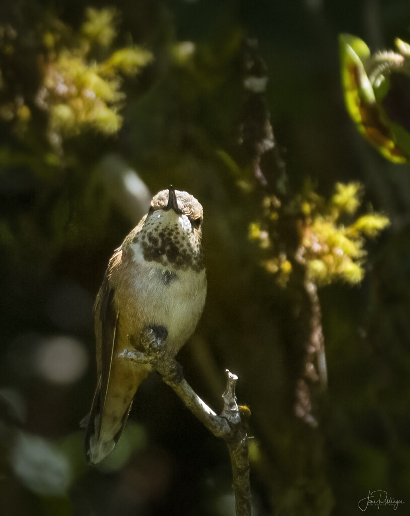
Any idea how wide the hummingbird is?
=> 25 millimeters
